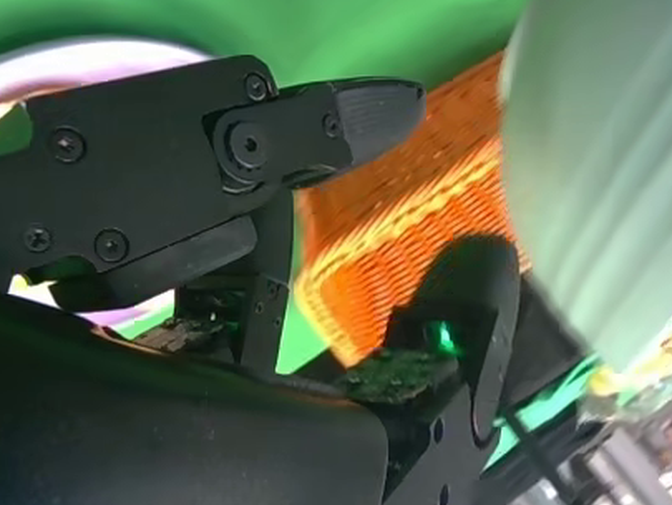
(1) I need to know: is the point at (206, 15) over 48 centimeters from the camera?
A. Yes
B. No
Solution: B.
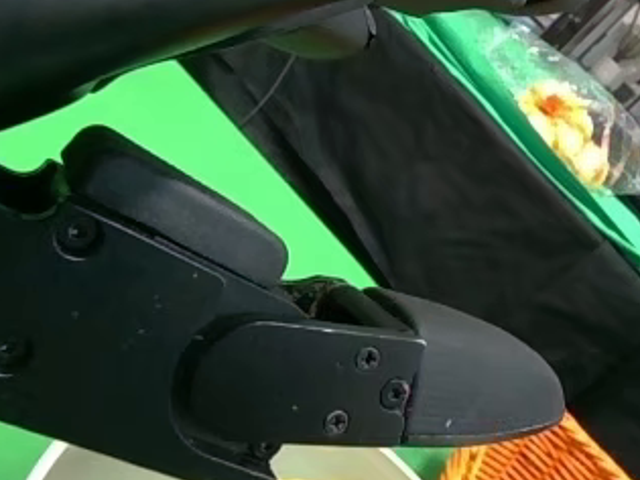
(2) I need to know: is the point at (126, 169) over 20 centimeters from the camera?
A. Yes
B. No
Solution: B.
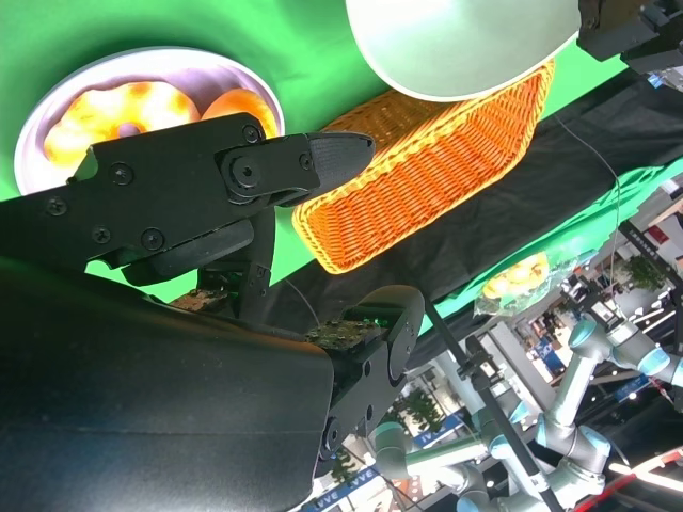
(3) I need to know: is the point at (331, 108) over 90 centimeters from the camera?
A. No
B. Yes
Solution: A.
